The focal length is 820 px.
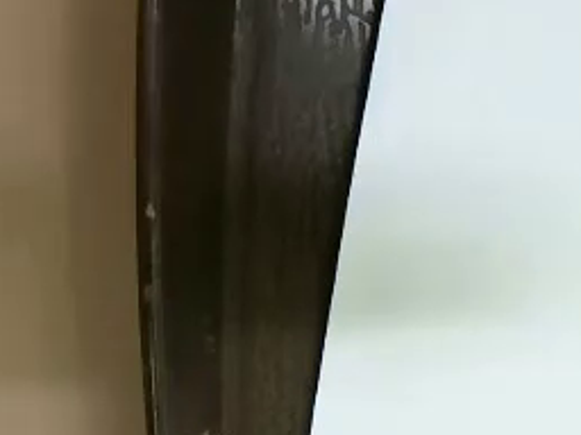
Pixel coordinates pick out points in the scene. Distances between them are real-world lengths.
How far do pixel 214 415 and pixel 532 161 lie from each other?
9.7 centimetres

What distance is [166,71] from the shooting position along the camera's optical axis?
0.138 meters

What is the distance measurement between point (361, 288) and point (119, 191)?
0.059 metres

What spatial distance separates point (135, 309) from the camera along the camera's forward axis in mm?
190

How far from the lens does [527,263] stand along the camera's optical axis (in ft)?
0.633

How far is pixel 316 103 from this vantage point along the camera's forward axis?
0.169 metres

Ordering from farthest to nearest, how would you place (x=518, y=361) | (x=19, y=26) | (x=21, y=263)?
(x=518, y=361)
(x=21, y=263)
(x=19, y=26)

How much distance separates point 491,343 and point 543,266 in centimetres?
2.4

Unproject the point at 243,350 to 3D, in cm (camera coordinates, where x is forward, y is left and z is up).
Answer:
(19.1, 1.1, -3.1)

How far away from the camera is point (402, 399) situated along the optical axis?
0.202 metres

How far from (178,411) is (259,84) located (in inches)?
2.82

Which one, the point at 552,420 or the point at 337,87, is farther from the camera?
the point at 552,420

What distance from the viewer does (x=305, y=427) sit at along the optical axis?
0.669ft

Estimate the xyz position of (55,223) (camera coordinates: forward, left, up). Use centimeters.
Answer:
(17.7, 5.2, -0.1)

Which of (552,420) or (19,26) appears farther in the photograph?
(552,420)

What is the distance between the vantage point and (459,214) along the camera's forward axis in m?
0.182

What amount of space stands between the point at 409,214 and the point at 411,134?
0.019 meters

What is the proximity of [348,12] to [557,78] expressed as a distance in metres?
0.050

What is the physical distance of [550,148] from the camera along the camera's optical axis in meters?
0.180

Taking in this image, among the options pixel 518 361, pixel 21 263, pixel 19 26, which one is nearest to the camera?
pixel 19 26

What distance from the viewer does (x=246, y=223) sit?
0.178 meters

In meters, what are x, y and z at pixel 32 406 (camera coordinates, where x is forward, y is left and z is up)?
(0.195, 0.065, -0.047)

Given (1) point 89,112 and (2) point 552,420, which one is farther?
(2) point 552,420
